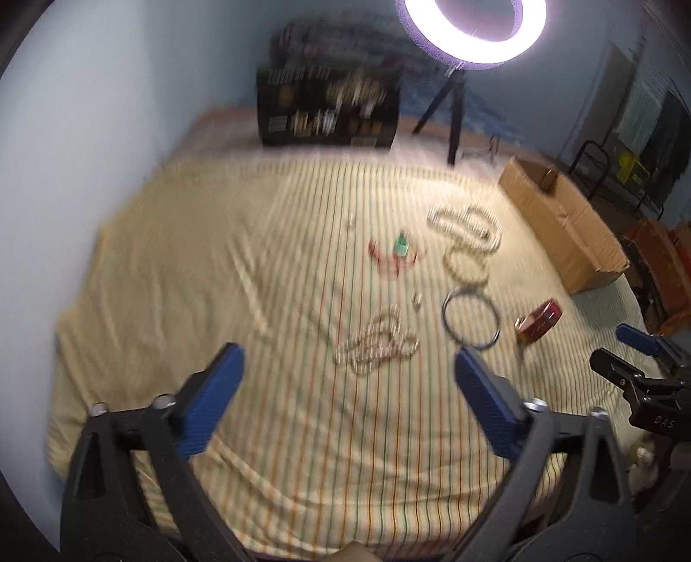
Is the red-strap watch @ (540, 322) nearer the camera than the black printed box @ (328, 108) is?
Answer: yes
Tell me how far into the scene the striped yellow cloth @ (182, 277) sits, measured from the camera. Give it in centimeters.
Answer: Maybe 25.1 cm.
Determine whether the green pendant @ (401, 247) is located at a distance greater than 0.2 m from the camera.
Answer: yes
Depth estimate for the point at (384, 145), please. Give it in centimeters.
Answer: The point at (384, 145) sits about 44.4 cm away.
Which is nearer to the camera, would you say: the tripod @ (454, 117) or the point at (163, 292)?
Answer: The point at (163, 292), I think.
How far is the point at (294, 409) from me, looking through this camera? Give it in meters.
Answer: Roughly 0.194 m.
